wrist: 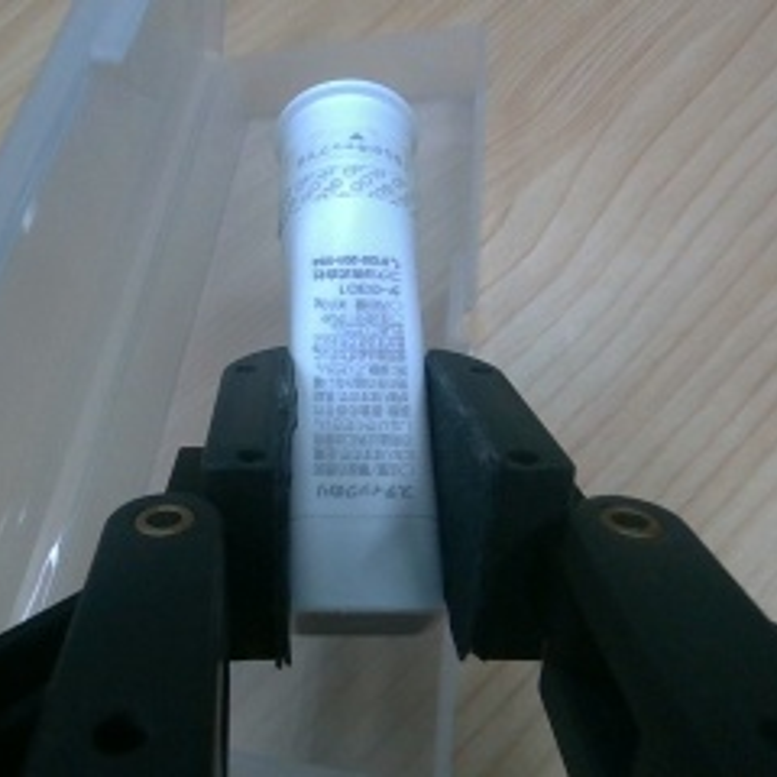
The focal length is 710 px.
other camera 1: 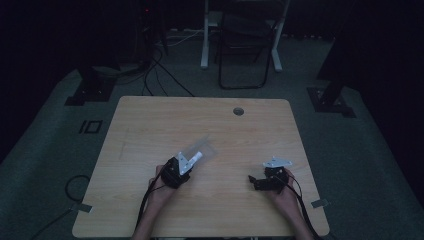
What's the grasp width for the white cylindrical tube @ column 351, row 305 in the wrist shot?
1.9 centimetres.

